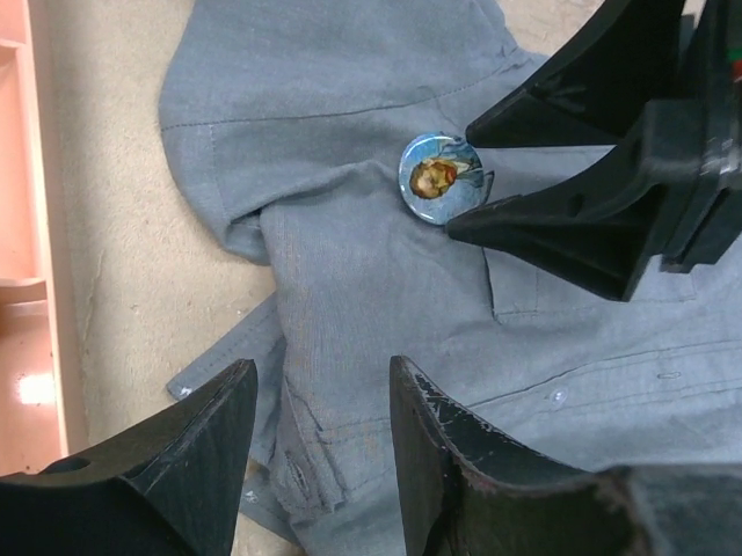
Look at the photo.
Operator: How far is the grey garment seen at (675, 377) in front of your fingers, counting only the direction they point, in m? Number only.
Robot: 0.075
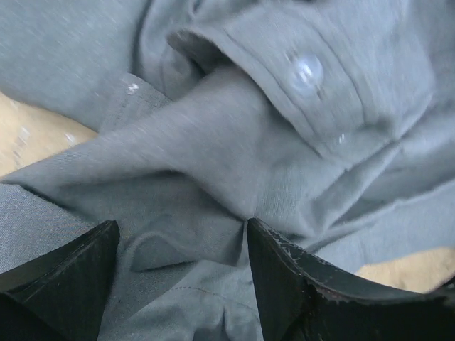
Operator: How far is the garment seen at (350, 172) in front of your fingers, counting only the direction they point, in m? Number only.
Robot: 0.045
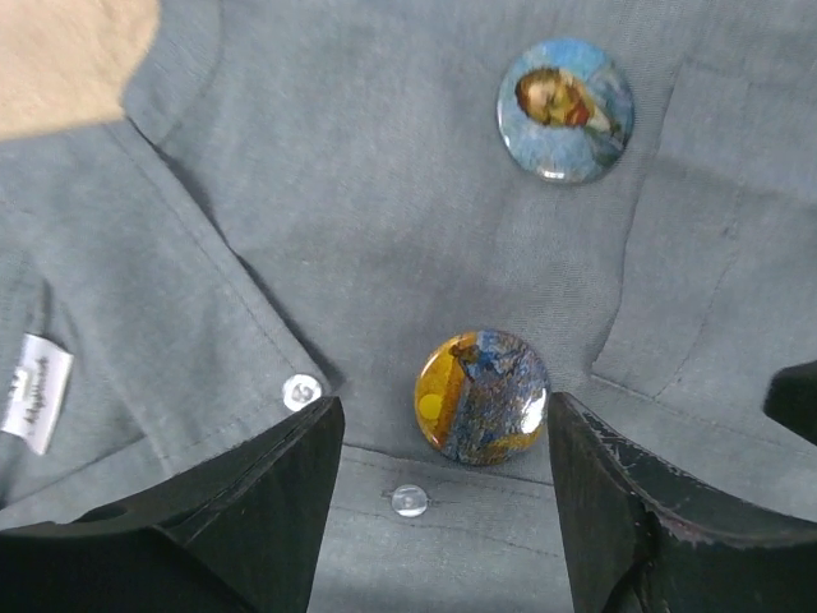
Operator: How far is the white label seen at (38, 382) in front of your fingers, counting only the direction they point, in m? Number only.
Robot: 0.019
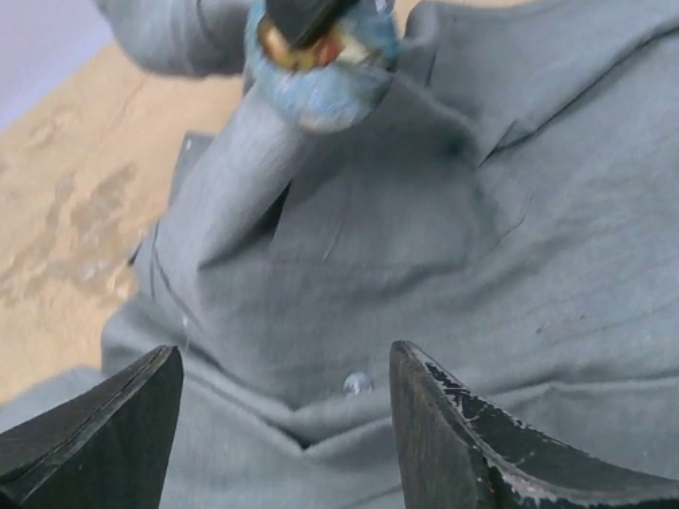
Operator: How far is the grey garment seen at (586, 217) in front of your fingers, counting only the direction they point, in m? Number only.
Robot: 0.096
